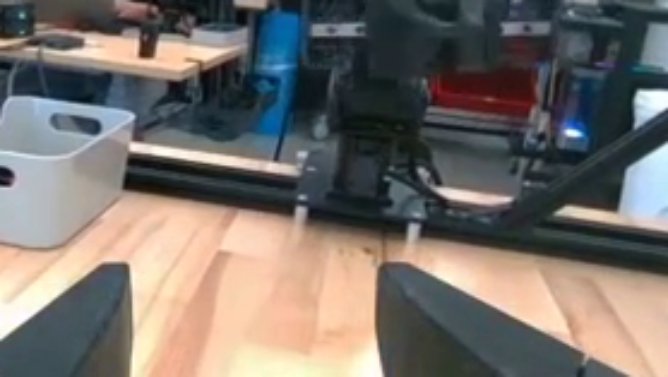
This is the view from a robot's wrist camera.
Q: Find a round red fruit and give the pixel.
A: not in frame
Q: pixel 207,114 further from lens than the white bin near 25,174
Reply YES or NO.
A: YES
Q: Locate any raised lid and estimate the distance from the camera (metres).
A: raised lid not found
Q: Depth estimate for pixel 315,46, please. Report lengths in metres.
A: 0.592 meters
